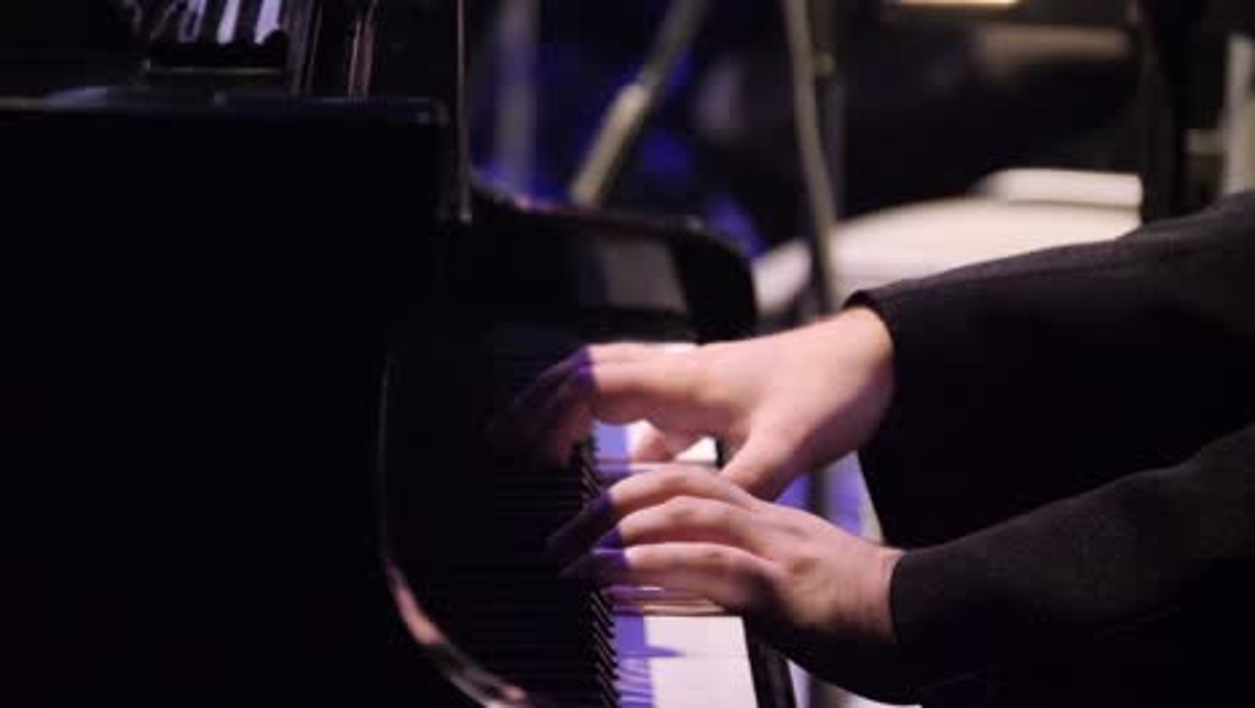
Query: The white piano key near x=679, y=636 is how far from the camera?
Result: about 1094 millimetres
